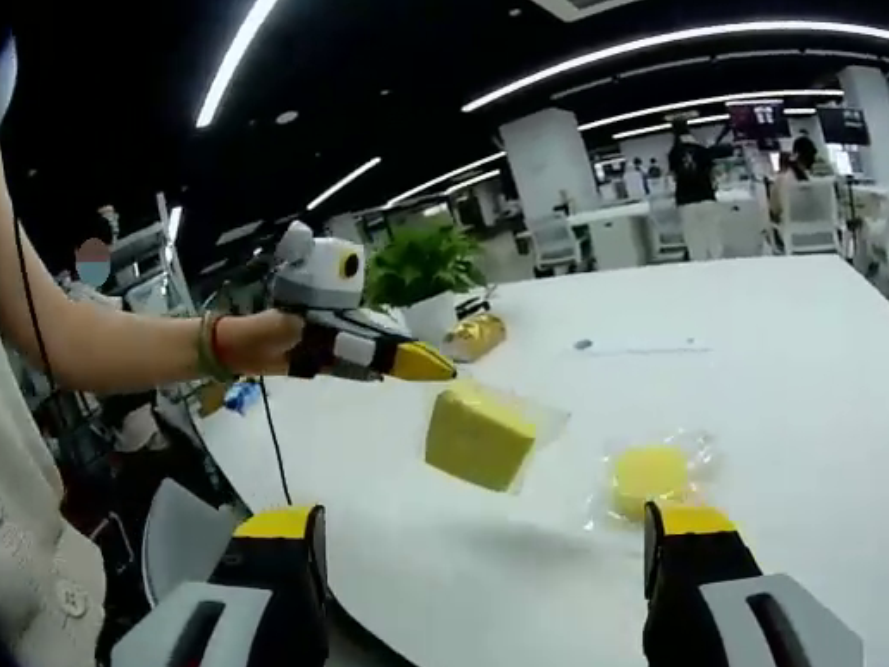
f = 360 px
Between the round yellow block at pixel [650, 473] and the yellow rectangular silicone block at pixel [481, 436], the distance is 6.5 inches.
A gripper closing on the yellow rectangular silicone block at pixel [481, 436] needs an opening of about 3.2 inches.
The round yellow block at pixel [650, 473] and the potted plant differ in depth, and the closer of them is the round yellow block.
